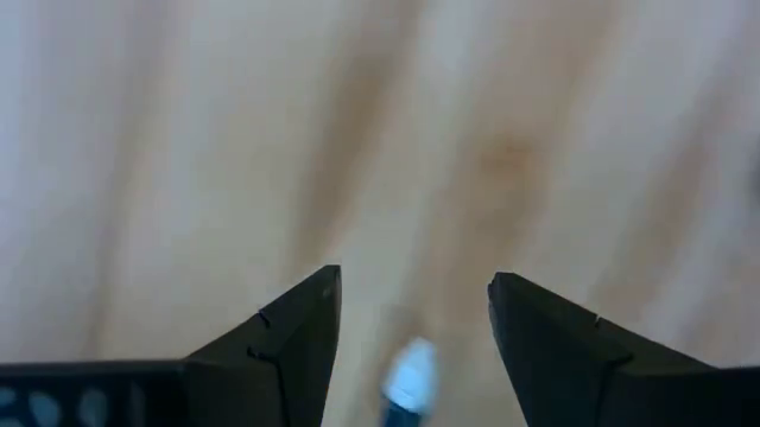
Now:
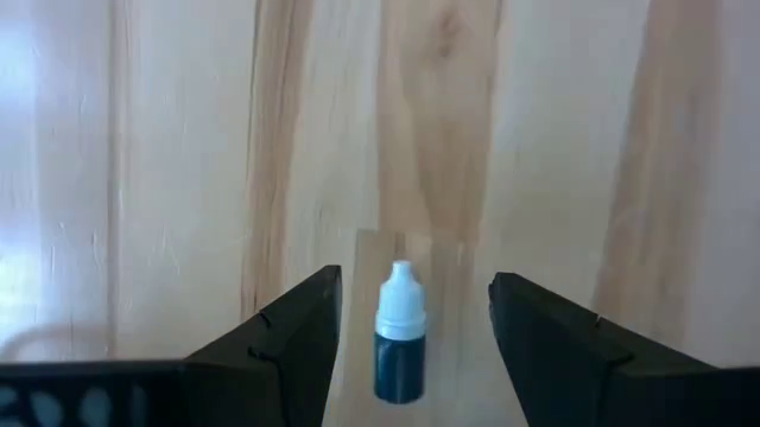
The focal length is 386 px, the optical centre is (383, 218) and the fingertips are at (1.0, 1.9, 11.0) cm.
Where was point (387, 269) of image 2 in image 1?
[407, 345]
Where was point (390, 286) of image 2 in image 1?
[407, 360]
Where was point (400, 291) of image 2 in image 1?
[417, 365]
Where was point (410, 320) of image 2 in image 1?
[422, 392]
